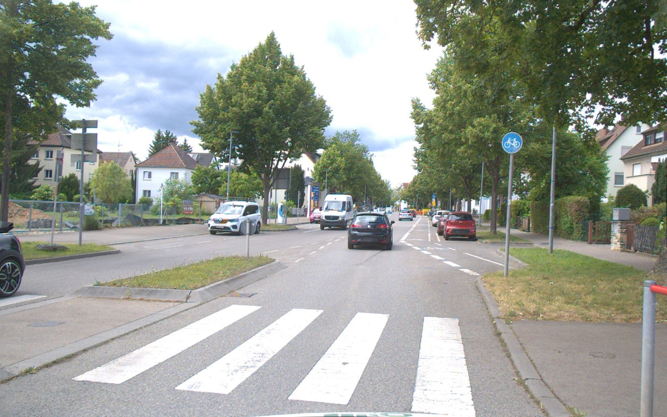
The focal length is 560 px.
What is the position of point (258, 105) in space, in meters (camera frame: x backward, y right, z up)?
(-35.72, -5.13, 6.02)

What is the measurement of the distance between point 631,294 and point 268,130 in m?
29.6

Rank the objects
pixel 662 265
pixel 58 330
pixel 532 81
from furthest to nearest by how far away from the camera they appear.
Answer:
pixel 532 81 → pixel 662 265 → pixel 58 330

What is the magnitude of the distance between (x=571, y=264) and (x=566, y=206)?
15.7 m

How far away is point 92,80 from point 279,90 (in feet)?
71.1

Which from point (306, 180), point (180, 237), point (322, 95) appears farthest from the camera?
point (306, 180)

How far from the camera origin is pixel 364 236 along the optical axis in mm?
21052

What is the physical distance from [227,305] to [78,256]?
30.7ft

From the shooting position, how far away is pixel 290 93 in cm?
3678

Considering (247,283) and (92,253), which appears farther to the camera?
(92,253)

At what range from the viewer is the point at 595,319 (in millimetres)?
7764

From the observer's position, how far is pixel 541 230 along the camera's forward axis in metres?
35.5

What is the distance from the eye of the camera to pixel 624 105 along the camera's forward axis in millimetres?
15428

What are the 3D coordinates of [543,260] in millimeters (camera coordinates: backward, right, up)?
(-15388, 5610, -1456)

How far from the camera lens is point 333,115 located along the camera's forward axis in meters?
39.1

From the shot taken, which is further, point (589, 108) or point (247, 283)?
point (589, 108)

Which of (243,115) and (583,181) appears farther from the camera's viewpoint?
(243,115)

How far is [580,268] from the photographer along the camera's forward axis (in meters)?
13.1

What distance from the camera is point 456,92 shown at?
31.1 meters

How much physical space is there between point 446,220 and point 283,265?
61.9 feet

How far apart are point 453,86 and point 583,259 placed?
1517 cm

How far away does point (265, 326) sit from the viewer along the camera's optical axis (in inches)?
289

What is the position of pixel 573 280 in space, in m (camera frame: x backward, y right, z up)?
(-10.83, 4.52, -1.38)
